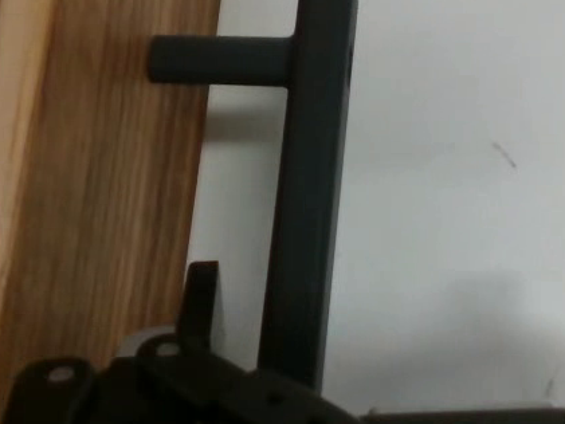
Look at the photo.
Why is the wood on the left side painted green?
The wood isn't green; it is brown with a visible grain.

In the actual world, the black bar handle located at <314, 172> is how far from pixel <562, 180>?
~4.0 in.

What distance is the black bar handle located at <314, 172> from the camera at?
~7.3 in.

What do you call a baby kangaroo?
A joey

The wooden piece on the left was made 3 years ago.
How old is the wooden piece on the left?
3 years old

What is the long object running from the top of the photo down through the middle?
It looks like a black bar handle with a short post sticking out to the left.

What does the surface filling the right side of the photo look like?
It is a plain, pale white or light grey surface with a few small dark marks.

